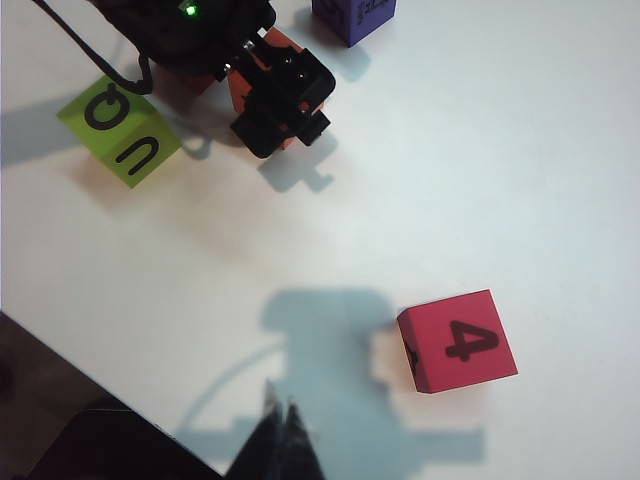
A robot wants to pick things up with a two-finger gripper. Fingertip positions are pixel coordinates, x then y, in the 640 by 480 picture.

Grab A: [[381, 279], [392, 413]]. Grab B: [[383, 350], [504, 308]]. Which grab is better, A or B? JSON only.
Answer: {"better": "B", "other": "slips"}

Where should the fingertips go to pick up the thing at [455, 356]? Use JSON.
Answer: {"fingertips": [[418, 404], [480, 288]]}

